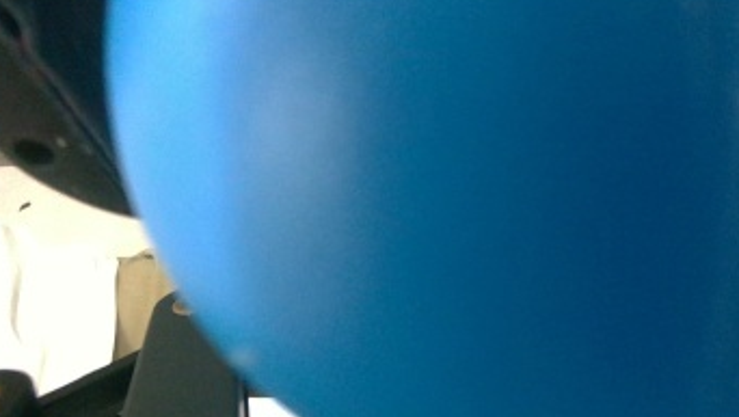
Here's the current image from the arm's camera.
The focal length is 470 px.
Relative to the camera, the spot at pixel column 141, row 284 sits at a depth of 16.7in.
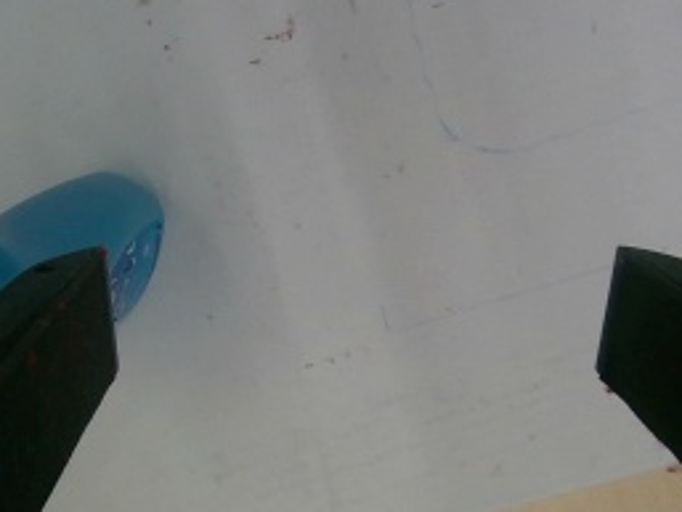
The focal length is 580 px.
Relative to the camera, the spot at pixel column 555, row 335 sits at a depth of 12.2in.
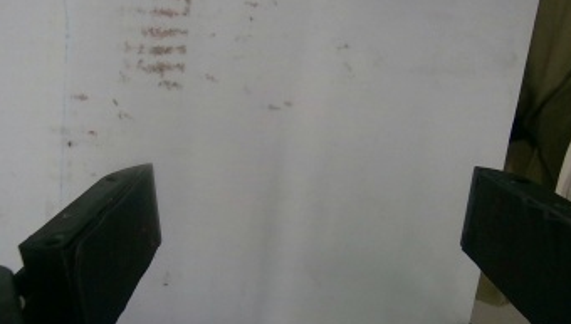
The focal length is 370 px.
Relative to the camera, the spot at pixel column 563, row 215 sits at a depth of 2.7in.
